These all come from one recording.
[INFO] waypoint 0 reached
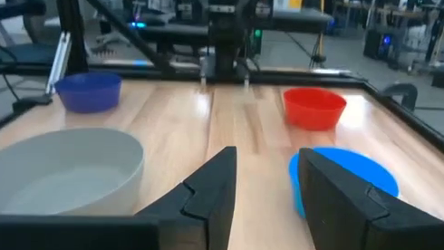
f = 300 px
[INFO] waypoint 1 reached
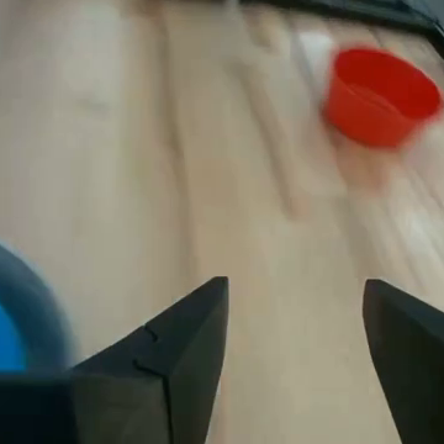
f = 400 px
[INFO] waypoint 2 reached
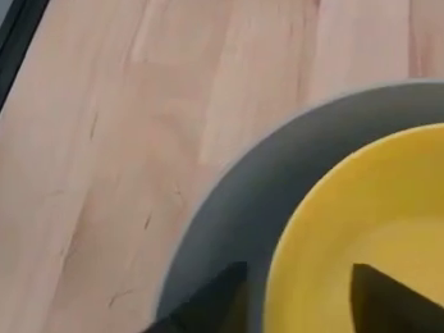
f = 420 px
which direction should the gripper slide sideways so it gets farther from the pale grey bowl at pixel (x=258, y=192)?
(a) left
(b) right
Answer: (b) right
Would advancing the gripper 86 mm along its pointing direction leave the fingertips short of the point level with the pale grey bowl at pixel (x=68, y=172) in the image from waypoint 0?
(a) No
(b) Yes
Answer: (b) Yes
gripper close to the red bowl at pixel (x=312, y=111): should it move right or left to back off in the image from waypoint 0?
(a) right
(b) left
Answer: (b) left
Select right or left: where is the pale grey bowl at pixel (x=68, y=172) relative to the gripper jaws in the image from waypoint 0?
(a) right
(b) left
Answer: (b) left
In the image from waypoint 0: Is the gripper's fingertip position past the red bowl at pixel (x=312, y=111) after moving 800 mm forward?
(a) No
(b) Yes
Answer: (b) Yes
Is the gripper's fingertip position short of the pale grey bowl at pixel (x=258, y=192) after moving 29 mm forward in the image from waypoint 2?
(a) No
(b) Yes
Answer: (a) No
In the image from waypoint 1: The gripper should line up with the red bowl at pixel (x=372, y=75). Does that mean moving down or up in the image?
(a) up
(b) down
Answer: (a) up
